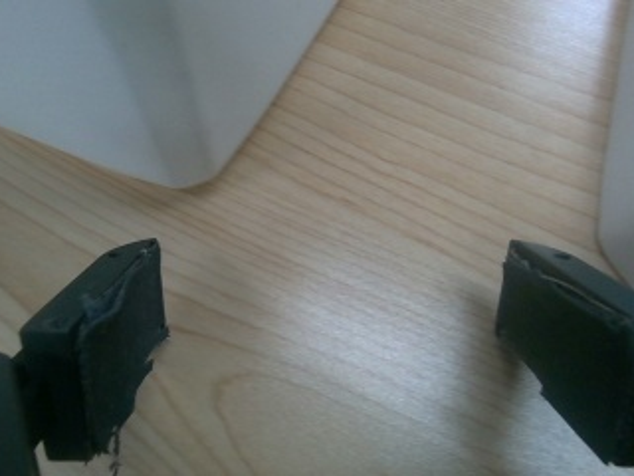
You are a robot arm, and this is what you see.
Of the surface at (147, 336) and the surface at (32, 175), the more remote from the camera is the surface at (32, 175).
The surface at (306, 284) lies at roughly 11.0cm from the camera.
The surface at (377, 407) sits 9.7cm from the camera.
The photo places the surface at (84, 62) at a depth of 7.8cm.
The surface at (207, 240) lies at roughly 11.5cm from the camera.
